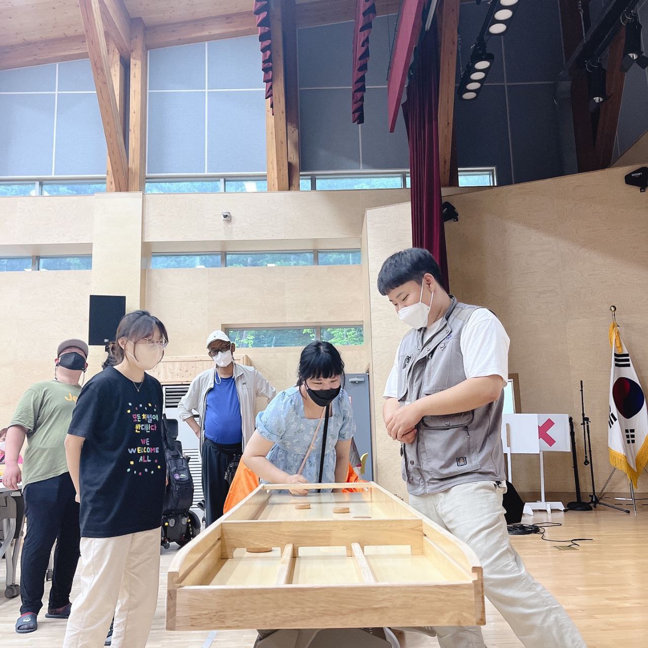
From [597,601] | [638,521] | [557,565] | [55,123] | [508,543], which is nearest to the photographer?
[508,543]

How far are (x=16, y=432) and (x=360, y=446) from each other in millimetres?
4712

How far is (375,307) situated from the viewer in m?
7.29

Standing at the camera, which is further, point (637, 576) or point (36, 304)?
point (36, 304)

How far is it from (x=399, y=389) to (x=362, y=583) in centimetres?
111

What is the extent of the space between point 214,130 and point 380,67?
267 centimetres

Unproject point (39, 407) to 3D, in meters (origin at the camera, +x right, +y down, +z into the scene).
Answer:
(-1.44, 0.42, 3.13)

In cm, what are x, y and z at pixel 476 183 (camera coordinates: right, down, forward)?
(226, -209, 915)

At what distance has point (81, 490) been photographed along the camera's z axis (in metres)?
2.08

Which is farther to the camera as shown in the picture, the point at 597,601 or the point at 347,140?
the point at 347,140

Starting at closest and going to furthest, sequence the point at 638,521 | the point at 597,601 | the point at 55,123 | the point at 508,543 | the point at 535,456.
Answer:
1. the point at 508,543
2. the point at 597,601
3. the point at 638,521
4. the point at 535,456
5. the point at 55,123

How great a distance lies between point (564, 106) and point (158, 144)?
601cm

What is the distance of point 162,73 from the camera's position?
9.19 meters

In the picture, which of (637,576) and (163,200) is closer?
(637,576)

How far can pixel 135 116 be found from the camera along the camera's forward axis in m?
8.68

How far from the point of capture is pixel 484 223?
26.0 ft

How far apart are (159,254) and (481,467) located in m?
7.67

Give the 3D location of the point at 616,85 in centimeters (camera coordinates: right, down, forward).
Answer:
(376, -306, 795)

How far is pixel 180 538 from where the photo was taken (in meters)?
4.62

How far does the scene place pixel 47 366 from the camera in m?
8.23

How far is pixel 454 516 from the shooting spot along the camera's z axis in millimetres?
1744

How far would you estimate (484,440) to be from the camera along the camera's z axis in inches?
71.2

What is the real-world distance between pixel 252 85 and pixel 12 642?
820cm
